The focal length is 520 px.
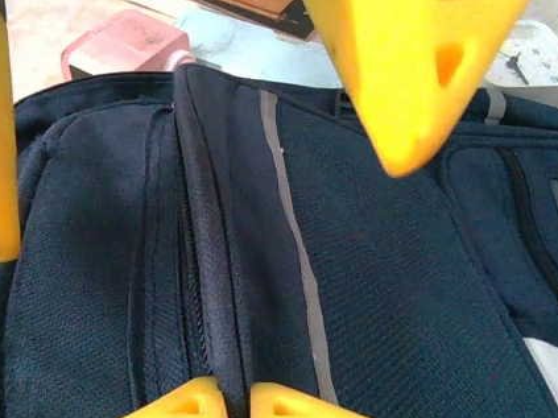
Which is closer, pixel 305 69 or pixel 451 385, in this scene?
pixel 451 385

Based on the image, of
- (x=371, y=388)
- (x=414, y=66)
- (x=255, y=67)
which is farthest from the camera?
(x=255, y=67)

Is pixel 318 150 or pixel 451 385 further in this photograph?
pixel 318 150

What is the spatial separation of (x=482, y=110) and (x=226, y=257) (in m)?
0.251

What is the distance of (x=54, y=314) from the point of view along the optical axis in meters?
0.117

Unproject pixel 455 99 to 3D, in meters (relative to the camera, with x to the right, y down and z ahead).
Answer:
(0.026, -0.016, 0.079)

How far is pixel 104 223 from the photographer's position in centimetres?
13.9

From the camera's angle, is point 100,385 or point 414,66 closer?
point 414,66

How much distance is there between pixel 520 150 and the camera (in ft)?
0.959

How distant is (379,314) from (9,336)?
10.0 cm

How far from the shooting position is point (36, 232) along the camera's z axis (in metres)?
0.132

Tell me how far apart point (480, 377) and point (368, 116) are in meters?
0.103

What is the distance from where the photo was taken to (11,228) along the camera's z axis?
0.253 feet

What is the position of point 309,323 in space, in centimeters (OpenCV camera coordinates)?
(0.8, 3.1, 14.0)

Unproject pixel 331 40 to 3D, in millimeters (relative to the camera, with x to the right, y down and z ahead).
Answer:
(10, -33, 104)

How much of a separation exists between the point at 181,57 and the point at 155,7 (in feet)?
0.469

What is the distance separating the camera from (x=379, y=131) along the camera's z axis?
0.298ft

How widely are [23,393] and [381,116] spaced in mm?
90

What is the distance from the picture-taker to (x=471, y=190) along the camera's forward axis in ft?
0.859

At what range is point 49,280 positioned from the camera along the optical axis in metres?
0.123

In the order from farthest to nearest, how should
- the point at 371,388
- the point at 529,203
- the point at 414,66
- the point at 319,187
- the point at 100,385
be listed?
1. the point at 529,203
2. the point at 319,187
3. the point at 371,388
4. the point at 100,385
5. the point at 414,66

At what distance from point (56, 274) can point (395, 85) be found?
9.1cm

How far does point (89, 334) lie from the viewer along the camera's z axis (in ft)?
0.377
